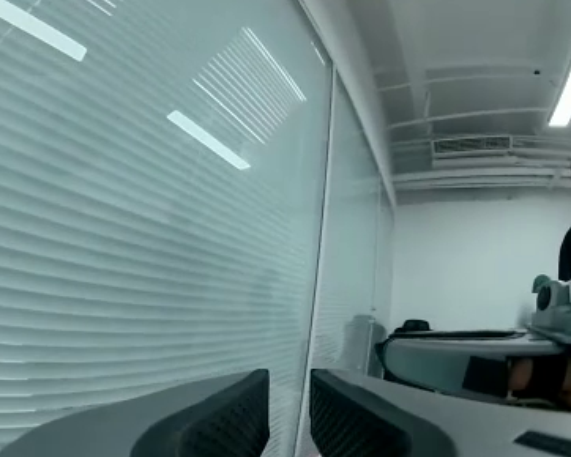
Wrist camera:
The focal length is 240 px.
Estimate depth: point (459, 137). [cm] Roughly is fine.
209 cm
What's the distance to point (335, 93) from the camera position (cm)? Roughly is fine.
109 cm
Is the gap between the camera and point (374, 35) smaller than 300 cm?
yes
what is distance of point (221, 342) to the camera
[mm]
447 mm
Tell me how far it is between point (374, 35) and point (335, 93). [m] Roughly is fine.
1.41 m
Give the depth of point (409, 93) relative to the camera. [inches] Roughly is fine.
87 in
